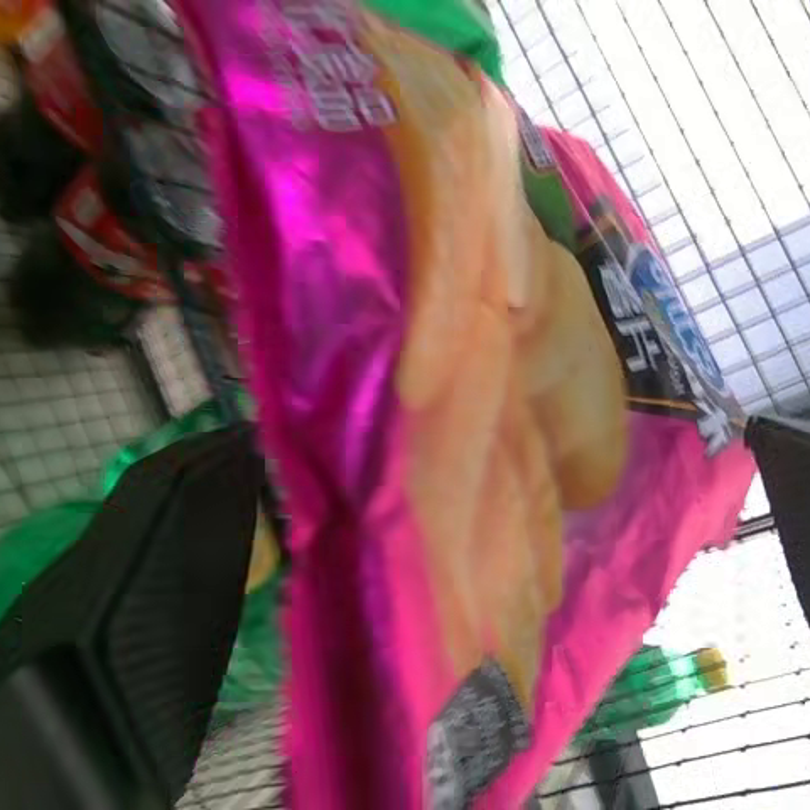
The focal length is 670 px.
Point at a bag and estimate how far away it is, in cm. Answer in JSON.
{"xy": [373, 218], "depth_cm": 8.3}
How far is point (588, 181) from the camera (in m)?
0.150
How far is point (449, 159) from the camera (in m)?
0.094
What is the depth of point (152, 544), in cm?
6.6
